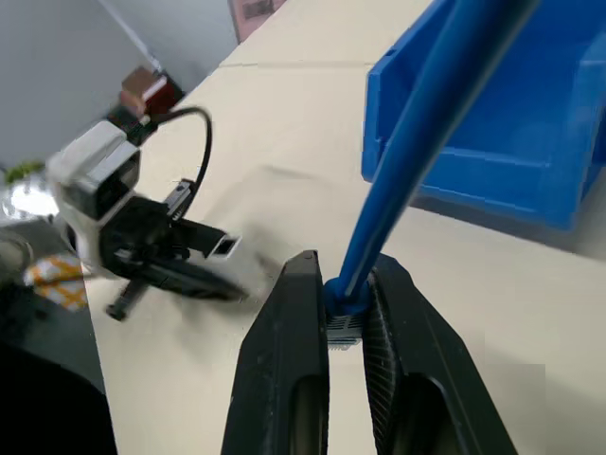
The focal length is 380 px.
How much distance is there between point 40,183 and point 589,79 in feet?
1.150

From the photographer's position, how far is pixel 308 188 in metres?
0.313

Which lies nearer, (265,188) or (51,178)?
(51,178)

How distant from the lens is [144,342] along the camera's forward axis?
0.301 m

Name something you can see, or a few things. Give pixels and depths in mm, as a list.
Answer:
- coupler [225,246]: 249 mm

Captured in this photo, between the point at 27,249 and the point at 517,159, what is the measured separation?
1.139ft

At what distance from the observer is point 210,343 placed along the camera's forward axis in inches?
10.27

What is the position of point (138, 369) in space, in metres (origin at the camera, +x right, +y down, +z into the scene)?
(-0.122, 0.109, 0.285)

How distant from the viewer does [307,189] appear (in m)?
0.312

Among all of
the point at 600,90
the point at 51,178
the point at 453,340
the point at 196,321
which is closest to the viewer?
the point at 453,340

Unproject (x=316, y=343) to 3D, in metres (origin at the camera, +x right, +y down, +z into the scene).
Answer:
(0.003, 0.019, 0.062)

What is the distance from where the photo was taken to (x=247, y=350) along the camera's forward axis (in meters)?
0.065

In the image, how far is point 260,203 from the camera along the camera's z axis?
33.6cm

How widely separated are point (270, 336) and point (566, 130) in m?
0.158

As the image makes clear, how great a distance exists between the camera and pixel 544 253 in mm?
184

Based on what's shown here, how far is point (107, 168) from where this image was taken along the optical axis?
0.206m

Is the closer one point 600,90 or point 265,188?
point 600,90

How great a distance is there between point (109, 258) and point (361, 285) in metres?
0.216
